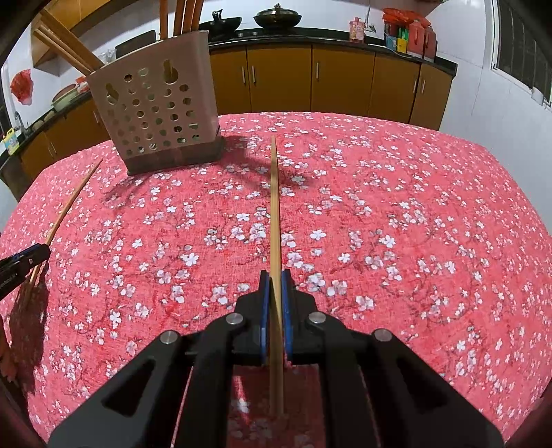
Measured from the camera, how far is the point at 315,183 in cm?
19.4

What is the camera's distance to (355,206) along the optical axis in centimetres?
17.4

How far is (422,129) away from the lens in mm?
311

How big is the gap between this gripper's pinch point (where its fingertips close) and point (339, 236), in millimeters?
59

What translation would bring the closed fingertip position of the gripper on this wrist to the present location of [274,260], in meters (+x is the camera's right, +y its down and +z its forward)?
(-0.002, -0.014, 0.003)

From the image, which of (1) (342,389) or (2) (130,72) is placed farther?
(2) (130,72)

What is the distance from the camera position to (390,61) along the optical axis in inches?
36.80

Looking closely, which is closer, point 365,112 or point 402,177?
point 402,177

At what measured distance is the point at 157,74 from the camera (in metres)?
0.137

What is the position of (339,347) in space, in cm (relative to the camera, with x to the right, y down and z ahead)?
(2.2, 4.2, 6.2)

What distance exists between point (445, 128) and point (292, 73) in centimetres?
133.6

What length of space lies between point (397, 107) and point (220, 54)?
124.7 cm

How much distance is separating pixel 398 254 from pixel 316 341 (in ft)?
0.347

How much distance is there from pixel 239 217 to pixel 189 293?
0.231 feet

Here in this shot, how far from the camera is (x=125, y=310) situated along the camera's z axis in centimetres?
11.4

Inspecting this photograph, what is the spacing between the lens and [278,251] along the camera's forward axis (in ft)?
0.452

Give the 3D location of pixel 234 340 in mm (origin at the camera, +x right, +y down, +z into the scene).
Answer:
(-16, 43, 70)

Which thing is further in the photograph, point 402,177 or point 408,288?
point 402,177

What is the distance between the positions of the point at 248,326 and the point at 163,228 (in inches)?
4.94

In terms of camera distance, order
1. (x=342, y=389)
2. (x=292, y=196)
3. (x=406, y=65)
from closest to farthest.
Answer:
(x=342, y=389) < (x=292, y=196) < (x=406, y=65)

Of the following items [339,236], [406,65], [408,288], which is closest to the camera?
[408,288]

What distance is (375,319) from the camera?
0.111 metres

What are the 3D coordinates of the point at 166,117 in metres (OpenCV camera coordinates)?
(-0.112, -0.109, 0.177)

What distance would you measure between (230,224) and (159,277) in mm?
69

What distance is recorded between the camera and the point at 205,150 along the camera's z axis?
0.713 feet

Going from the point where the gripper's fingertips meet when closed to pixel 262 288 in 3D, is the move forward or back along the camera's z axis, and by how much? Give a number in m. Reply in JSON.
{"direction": "back", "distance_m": 0.027}

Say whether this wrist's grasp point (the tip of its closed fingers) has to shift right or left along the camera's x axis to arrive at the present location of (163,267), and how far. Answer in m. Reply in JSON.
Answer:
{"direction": "left", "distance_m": 0.084}
